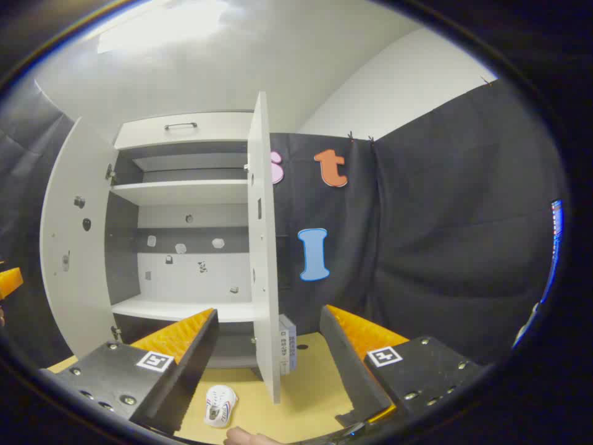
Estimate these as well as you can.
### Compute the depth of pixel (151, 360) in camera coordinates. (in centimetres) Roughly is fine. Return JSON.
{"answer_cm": 5}

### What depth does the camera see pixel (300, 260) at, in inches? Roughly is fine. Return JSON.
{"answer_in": 42}

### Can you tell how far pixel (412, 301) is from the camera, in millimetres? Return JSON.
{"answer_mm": 895}

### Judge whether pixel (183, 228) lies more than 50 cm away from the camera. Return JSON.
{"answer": true}

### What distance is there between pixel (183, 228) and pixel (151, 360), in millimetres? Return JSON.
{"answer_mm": 809}

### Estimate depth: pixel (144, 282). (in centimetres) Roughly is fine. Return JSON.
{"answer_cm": 65}

